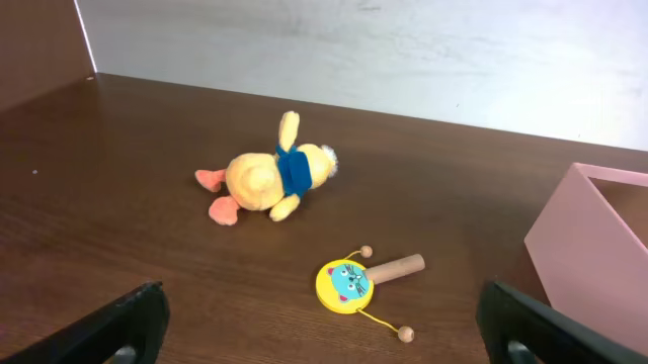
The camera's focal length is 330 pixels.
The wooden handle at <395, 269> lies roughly twenty-two centimetres from the fingertips.
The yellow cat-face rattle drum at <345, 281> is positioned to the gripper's right.
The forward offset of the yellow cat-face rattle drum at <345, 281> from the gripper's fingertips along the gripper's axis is fifteen centimetres.
